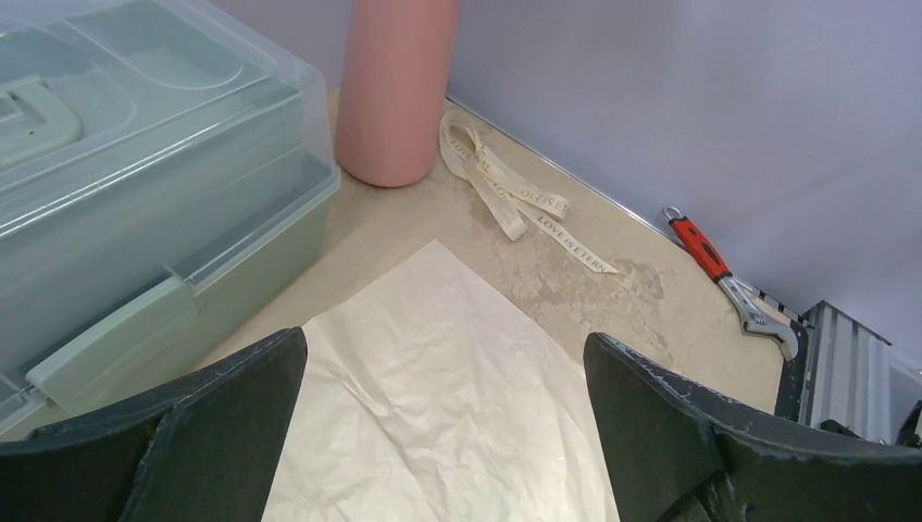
> Which way is the vase from the fingertips, left or right, and how far, in metres? No need to be exact.
left 0.06 m
> what's the forward distance to the vase from the fingertips along the gripper's axis
[metres] No need to be exact.
0.37 m
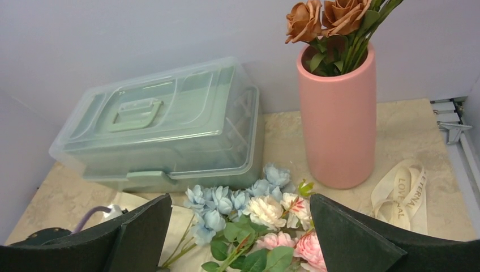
> Which way is the vase at [338, 113] from the fingertips, left or right, and how far, in metres? No need to be exact.
right 0.12 m
> what's the forward distance to the blooms at [226, 201] from the fingertips along the gripper's axis
[metres] No need to be exact.
0.19 m
